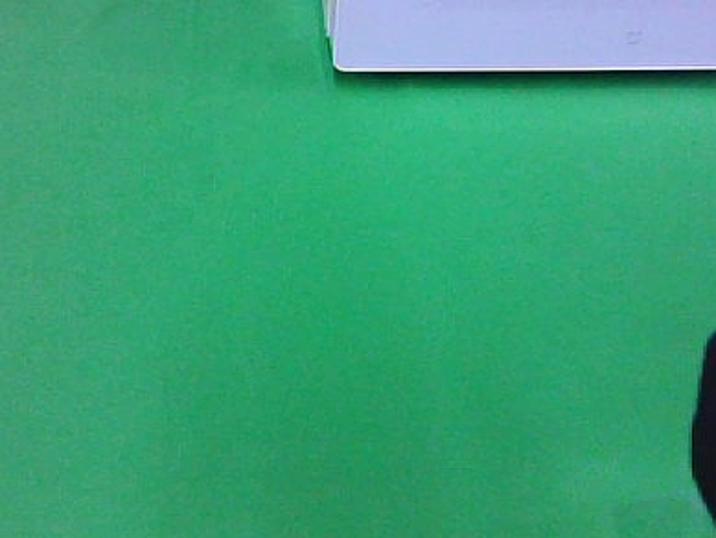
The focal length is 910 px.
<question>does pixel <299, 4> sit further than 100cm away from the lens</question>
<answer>no</answer>
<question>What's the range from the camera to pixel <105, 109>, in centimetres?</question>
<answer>51.5cm</answer>
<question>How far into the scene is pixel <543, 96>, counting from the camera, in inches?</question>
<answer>21.1in</answer>
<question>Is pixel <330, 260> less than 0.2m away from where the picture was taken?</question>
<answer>no</answer>
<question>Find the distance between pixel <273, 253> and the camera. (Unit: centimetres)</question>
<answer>45.8cm</answer>
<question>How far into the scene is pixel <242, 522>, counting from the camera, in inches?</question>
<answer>14.8in</answer>
